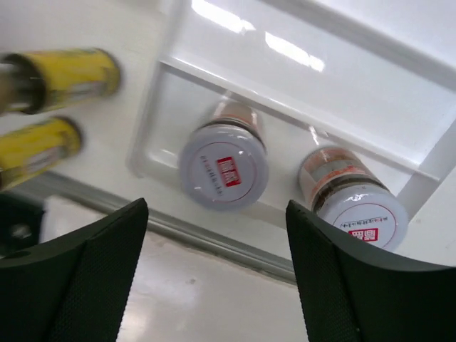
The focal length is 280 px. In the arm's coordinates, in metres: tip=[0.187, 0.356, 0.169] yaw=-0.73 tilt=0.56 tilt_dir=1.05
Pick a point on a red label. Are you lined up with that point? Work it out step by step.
Red label: at (226, 167)
Where the gripper would land: (226, 180)
Error right in the picture ≈ 0.001 m
Error up in the picture ≈ 0.010 m
Picture right, in the arm's axes = (cos(yaw), sin(yaw)) = (cos(-0.73), sin(-0.73)) = (0.745, -0.667)
Picture up, in the arm's axes = (-sin(yaw), cos(yaw)) = (0.667, 0.745)
Move = error right × picture right + error up × picture up = 0.001 × (0.745, -0.667) + 0.010 × (0.667, 0.745) = (0.007, 0.007) m
Goal = tip + move = (0.187, 0.356) + (0.007, 0.007) = (0.194, 0.363) m
Length of the move = √(0.007² + 0.007²) = 0.010 m
Lined up (within 0.02 m)? 0.010 < 0.02, so yes
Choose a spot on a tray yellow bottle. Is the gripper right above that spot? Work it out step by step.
Tray yellow bottle: at (33, 149)
Where the gripper would land: (226, 180)
Error right in the picture ≈ -0.162 m
Error up in the picture ≈ 0.010 m
Picture right, in the arm's axes = (cos(yaw), sin(yaw)) = (cos(-0.73), sin(-0.73)) = (0.745, -0.667)
Picture up, in the arm's axes = (-sin(yaw), cos(yaw)) = (0.667, 0.745)
Move = error right × picture right + error up × picture up = -0.162 × (0.745, -0.667) + 0.010 × (0.667, 0.745) = (-0.114, 0.116) m
Goal = tip + move = (0.187, 0.356) + (-0.114, 0.116) = (0.073, 0.472) m
Length of the move = √((-0.114)² + 0.116²) = 0.163 m
Lined up (within 0.02 m)? 0.163 ≥ 0.02, so no
